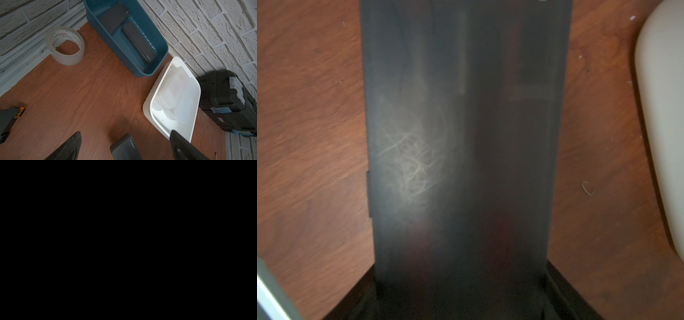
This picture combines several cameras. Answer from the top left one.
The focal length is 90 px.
lateral and vertical end effector move to the black case seen at <123, 148> ... Left by 0 inches / down by 7 inches.
the black case seen at <123, 148> distance along gripper axis ... 3 inches.
